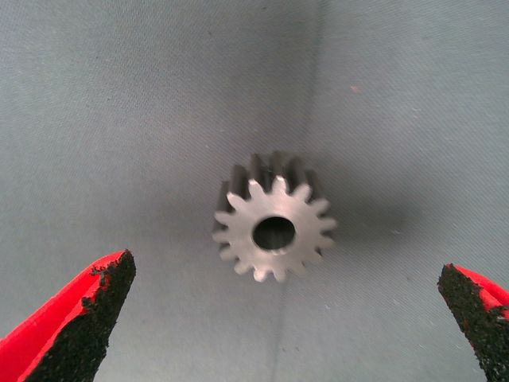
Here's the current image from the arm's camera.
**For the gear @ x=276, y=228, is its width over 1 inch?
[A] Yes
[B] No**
[A] Yes

